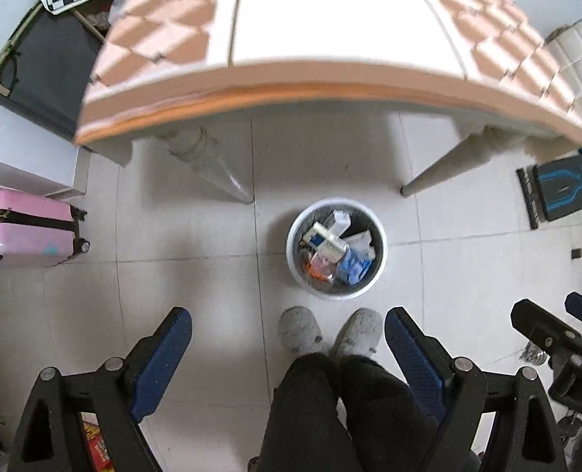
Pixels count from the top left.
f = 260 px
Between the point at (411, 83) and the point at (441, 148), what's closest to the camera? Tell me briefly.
Closer: the point at (411, 83)
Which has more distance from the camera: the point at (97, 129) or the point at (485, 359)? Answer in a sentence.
The point at (485, 359) is farther.
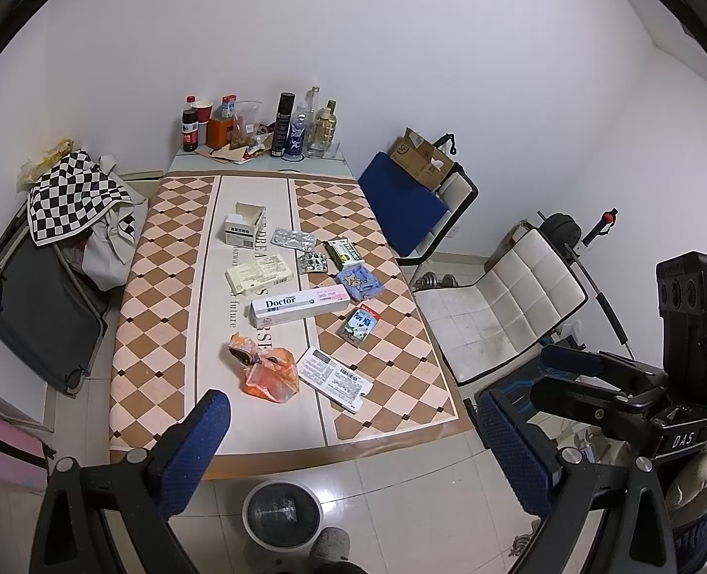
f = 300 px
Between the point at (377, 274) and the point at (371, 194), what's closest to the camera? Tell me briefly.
Closer: the point at (377, 274)
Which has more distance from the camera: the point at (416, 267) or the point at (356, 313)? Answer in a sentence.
The point at (416, 267) is farther.
